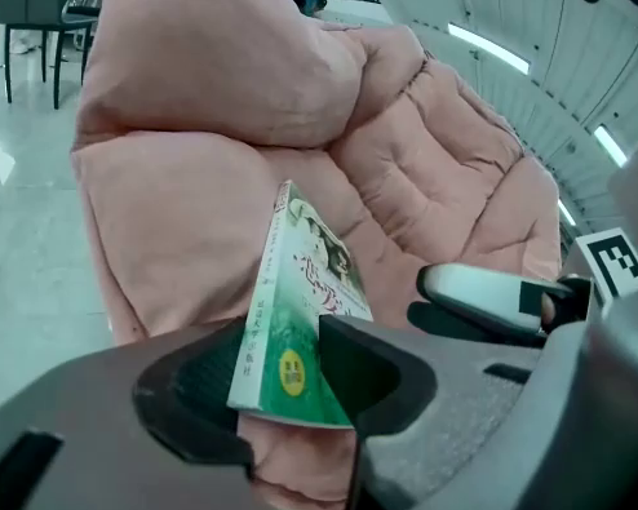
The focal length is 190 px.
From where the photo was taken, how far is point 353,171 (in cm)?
35.7

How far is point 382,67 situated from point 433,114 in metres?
0.176

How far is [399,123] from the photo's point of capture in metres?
0.376

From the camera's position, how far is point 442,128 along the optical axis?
0.390 metres

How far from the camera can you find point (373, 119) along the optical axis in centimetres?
36.6

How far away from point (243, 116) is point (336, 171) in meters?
0.196

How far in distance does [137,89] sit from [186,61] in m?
0.037

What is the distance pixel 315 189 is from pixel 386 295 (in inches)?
7.56

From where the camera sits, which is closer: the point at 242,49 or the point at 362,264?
the point at 242,49

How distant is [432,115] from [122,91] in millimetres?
574

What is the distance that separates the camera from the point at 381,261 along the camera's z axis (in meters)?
0.332

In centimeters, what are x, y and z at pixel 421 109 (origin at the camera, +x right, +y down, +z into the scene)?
(26.9, -34.2, 38.0)

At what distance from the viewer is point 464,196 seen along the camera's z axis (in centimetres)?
39.6

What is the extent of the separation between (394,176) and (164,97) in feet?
1.360

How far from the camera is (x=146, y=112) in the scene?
7.4 cm

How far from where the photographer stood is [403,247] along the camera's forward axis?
15.33 inches

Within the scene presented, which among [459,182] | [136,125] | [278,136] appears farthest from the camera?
[459,182]

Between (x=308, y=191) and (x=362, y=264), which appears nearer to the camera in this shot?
(x=308, y=191)

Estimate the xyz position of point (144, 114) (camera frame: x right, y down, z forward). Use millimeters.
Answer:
(-113, -89, 74)

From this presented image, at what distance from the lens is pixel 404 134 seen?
0.383 m

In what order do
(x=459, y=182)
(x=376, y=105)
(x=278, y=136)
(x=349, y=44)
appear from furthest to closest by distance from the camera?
1. (x=459, y=182)
2. (x=376, y=105)
3. (x=349, y=44)
4. (x=278, y=136)

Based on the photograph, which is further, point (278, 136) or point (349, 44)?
point (349, 44)

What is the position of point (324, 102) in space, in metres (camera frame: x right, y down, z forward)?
(0.014, -0.197, 0.208)
